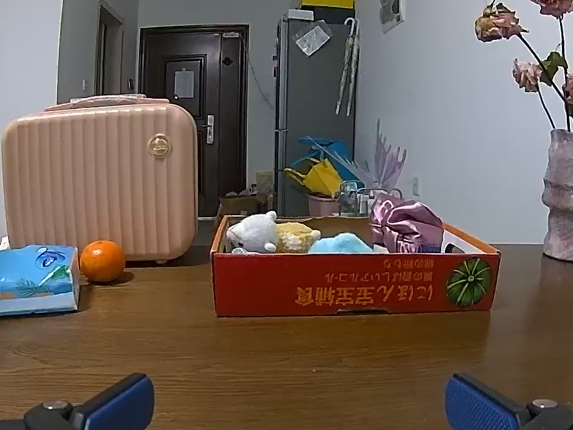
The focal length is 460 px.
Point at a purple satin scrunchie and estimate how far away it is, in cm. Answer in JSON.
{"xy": [407, 226], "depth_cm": 53.0}
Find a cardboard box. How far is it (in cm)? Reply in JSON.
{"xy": [458, 278], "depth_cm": 50.3}
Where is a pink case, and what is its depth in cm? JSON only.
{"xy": [107, 165], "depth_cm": 60.8}
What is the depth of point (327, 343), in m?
0.437
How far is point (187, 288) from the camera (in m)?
0.574
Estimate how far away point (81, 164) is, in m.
0.600
